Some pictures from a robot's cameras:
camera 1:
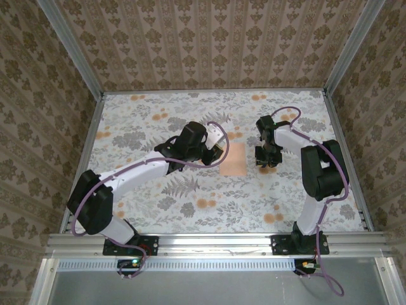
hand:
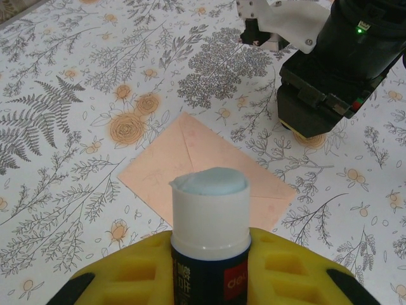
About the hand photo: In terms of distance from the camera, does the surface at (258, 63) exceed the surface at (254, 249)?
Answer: yep
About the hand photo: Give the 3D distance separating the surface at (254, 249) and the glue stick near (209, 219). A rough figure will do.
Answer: 2 centimeters
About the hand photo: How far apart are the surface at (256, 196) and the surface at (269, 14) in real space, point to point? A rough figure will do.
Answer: 17 centimeters
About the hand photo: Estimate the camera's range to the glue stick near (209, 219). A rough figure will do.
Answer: 6 centimeters
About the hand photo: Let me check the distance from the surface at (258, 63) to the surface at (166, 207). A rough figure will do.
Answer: 23 centimeters
